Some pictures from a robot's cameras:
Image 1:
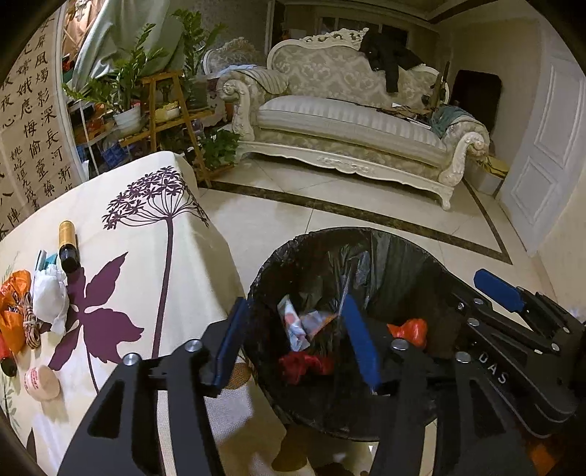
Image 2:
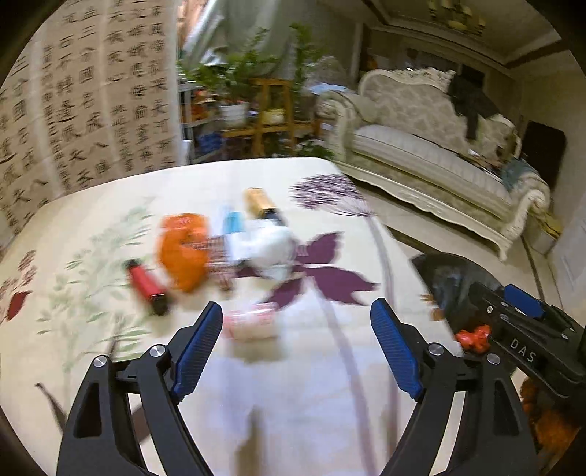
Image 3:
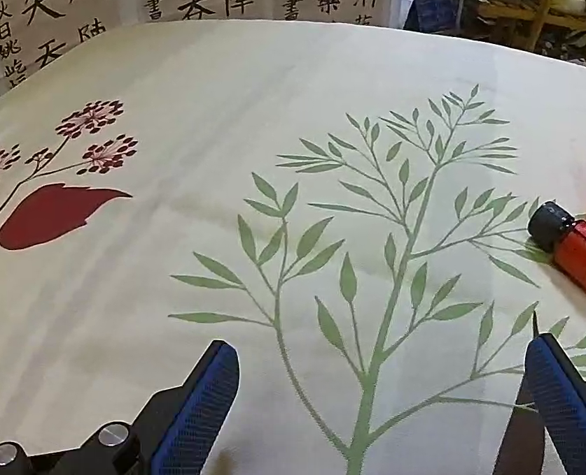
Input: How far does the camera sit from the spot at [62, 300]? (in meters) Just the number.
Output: 0.172
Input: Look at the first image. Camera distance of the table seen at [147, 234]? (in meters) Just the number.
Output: 0.173
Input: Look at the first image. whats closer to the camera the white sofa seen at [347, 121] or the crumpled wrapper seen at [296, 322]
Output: crumpled wrapper
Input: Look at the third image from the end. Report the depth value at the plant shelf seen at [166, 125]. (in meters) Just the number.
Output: 0.871
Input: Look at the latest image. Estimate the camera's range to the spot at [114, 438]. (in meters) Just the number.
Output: 0.077
